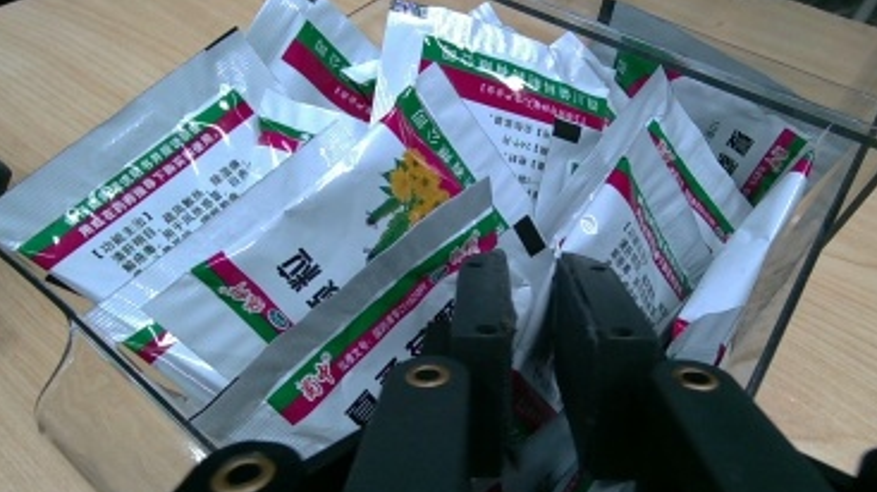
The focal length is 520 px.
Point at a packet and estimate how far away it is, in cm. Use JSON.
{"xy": [108, 206], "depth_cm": 11.6}
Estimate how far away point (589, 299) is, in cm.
8.4
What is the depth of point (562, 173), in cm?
13.7
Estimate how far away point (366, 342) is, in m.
0.103
